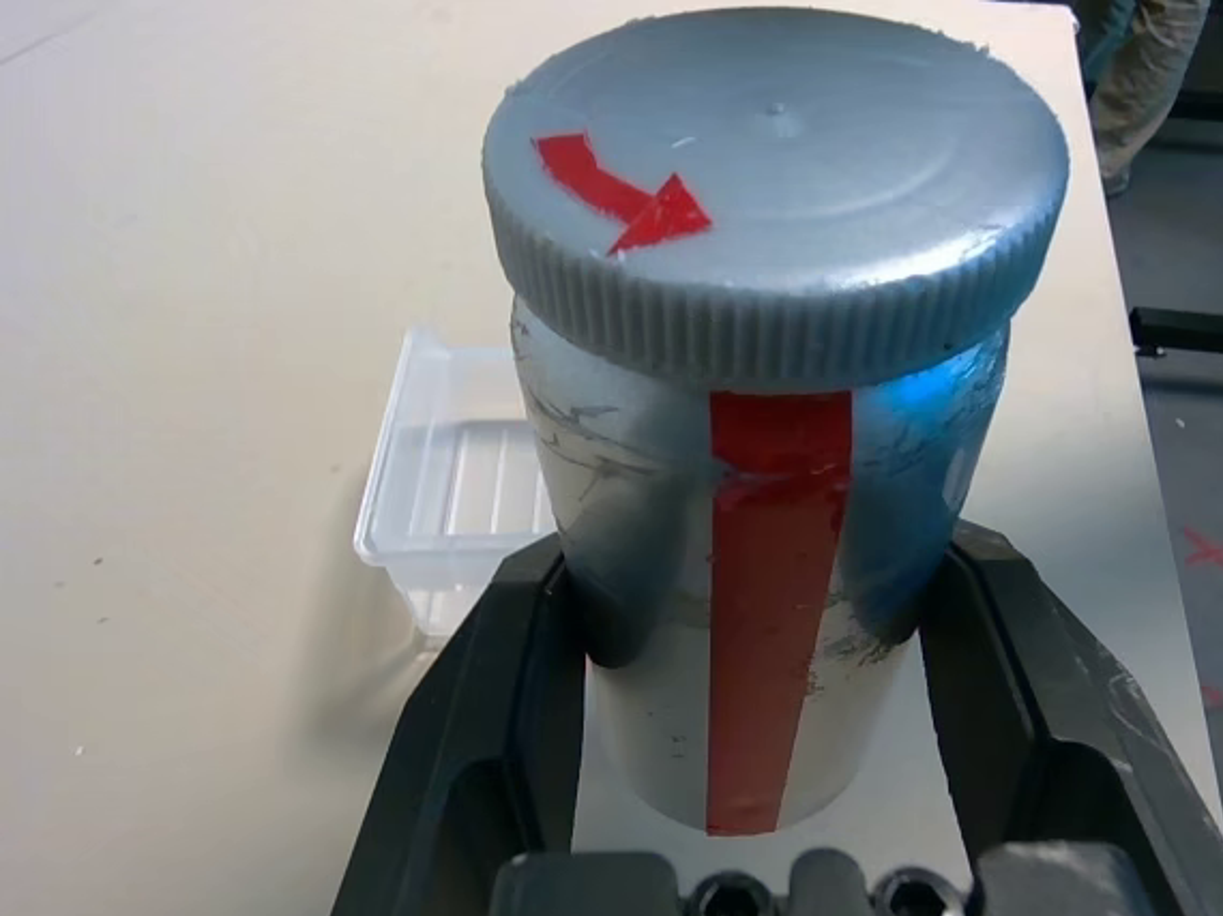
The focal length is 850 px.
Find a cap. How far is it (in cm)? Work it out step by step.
Location: (752, 202)
Endpoints: (490, 200), (1061, 200)
Apparent span = 1061 - 490 = 571 px
Physical span ≈ 4.7 cm
Depth = focal length * physical span / apparent span = 850 * 4.7 / 571 = 7.0 cm
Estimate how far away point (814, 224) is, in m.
0.065
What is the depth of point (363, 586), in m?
0.243
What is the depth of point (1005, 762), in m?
0.084
